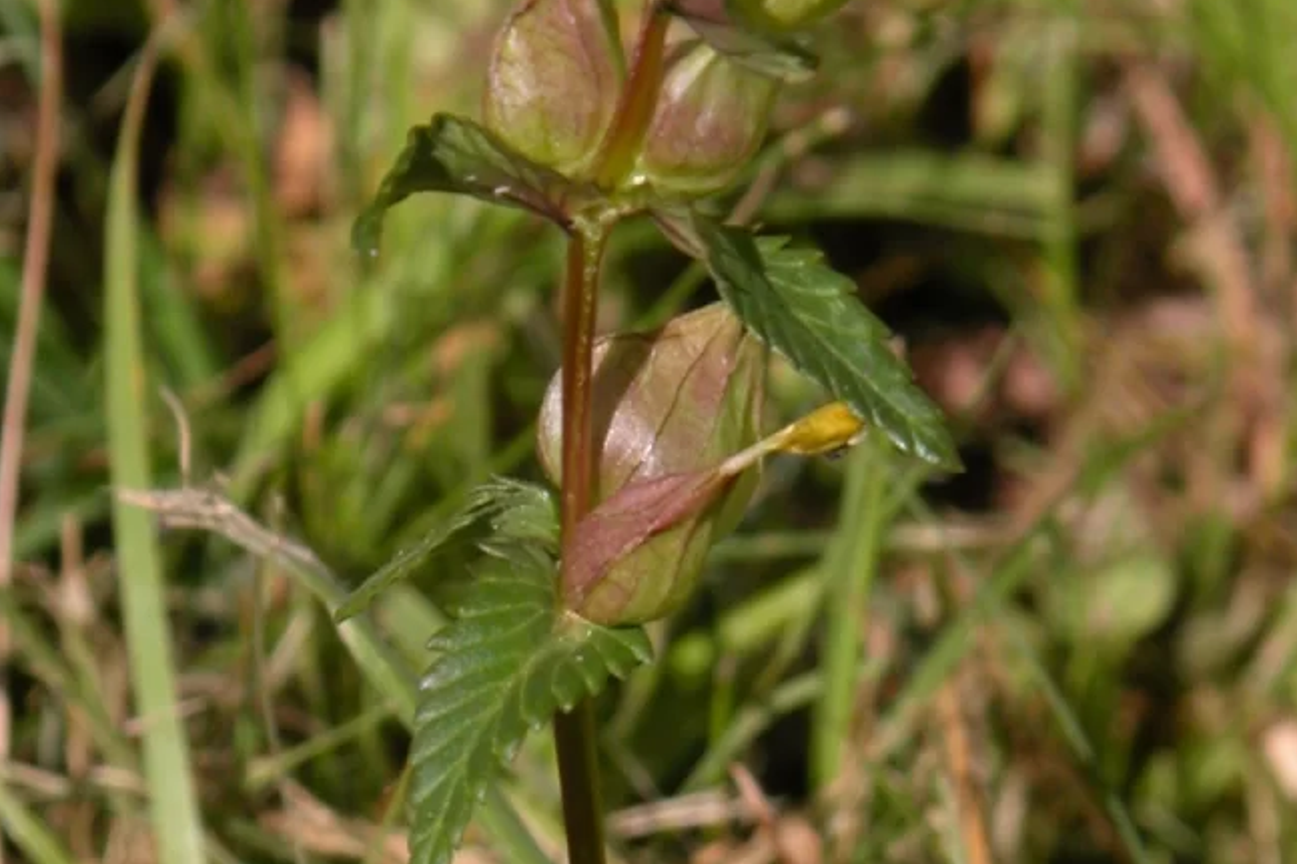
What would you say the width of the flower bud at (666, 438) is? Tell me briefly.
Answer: About 1.1 centimetres, judging by the image.
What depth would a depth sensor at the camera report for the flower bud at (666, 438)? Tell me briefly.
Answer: Somewhere near 21.2 centimetres.
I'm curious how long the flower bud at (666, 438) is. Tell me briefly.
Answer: It's 1.7 centimetres long.
